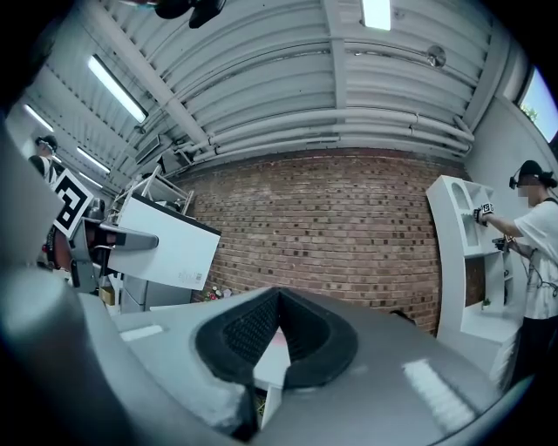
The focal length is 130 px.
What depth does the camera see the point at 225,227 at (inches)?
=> 53 inches
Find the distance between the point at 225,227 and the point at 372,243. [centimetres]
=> 138 centimetres
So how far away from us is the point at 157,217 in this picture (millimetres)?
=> 185 millimetres
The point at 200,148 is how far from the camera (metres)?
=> 1.50 metres
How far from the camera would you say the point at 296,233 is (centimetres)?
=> 111 centimetres
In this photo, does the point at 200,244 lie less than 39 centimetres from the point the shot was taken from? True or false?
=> true
